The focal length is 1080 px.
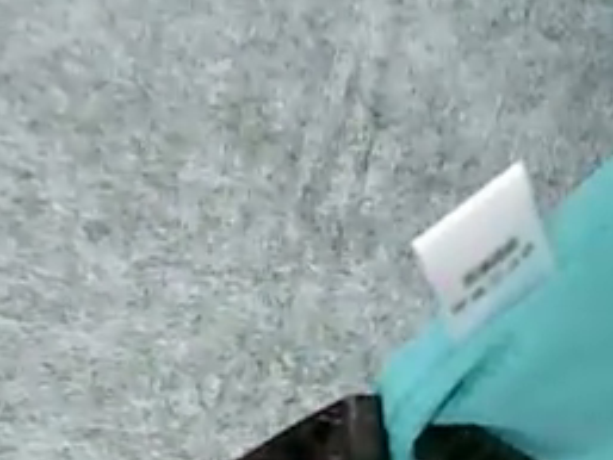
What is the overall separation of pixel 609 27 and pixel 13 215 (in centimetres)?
11.0

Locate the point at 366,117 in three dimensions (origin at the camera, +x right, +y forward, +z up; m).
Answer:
(0.010, 0.188, 0.019)

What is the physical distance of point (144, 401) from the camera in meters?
0.220

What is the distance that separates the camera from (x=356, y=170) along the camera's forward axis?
19.2 cm

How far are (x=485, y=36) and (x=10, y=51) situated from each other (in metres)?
0.079

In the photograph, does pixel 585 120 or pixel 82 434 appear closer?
pixel 585 120

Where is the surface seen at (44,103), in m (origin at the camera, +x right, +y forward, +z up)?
(-0.044, 0.192, 0.021)

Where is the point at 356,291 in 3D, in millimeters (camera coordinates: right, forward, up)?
(9, 204, -12)

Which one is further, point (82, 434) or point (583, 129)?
point (82, 434)

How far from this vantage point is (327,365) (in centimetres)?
21.2

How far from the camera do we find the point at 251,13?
0.594ft

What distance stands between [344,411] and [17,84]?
0.092 m

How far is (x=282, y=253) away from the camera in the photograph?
201 mm

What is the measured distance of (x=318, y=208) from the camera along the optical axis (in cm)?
19.6

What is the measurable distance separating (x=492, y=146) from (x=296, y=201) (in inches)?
1.44

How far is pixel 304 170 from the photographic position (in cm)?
19.3

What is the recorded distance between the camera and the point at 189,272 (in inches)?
8.07

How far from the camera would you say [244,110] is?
189 mm

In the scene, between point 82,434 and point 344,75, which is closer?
point 344,75
